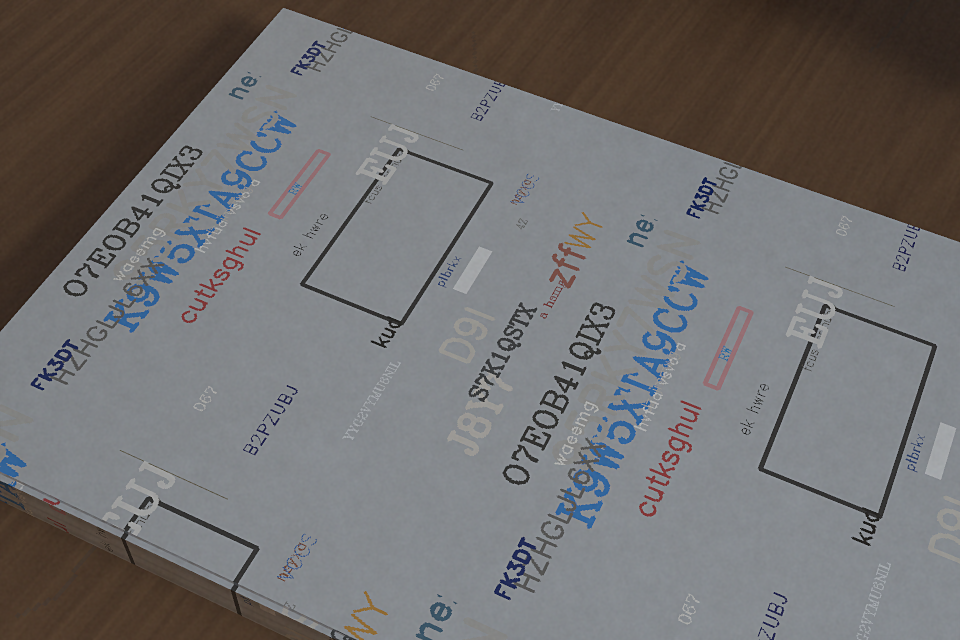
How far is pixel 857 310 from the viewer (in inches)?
9.33

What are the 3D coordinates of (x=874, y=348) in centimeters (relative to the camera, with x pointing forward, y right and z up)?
(23.2, 7.0, -0.5)

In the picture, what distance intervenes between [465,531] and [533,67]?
121 millimetres

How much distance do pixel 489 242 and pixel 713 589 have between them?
78 millimetres

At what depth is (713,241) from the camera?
24.6cm

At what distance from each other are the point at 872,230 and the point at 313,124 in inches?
4.38

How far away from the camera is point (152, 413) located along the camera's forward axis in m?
0.220

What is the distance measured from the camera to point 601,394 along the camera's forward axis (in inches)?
8.84

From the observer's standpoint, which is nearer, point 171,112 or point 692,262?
point 692,262

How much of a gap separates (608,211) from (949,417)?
72mm

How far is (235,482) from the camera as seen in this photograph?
0.212 metres

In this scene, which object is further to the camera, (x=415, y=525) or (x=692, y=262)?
(x=692, y=262)

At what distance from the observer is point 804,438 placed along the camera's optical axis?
0.220 meters

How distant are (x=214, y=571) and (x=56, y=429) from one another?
0.039m

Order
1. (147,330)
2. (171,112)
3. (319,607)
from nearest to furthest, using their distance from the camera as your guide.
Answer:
(319,607) → (147,330) → (171,112)

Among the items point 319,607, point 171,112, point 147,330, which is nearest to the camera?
point 319,607

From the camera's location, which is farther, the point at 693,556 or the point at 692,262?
the point at 692,262

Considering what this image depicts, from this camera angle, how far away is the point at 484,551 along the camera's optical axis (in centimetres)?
20.6

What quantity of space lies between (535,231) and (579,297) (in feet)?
0.057

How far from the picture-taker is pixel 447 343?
0.230 m

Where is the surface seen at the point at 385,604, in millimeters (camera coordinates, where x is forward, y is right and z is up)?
(200, -14, -44)

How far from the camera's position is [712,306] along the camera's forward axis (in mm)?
237

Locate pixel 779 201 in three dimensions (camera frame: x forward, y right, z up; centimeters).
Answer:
(25.3, 5.8, 2.3)
